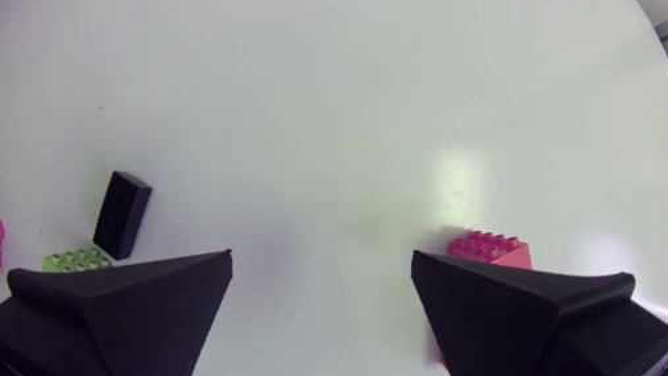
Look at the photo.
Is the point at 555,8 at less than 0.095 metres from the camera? Nope
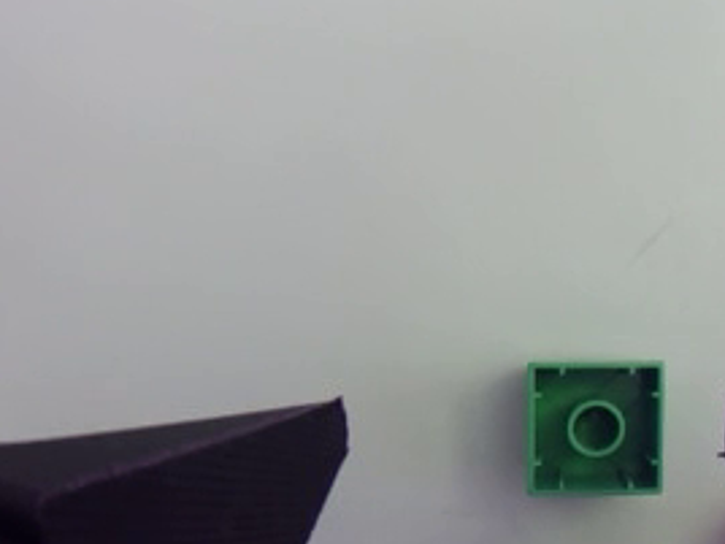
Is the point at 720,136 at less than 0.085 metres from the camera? Nope
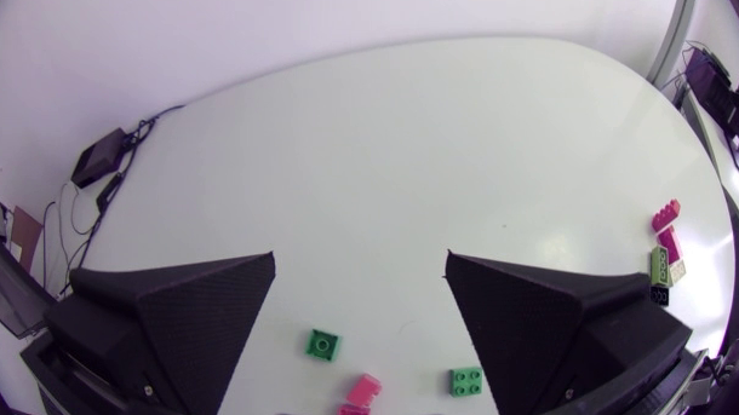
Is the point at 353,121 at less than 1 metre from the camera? Yep
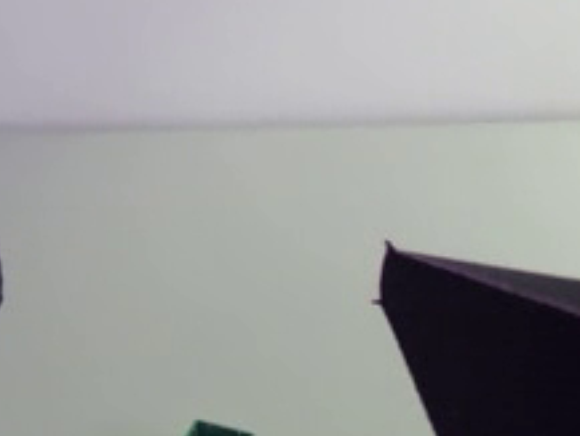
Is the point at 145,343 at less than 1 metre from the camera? Yep
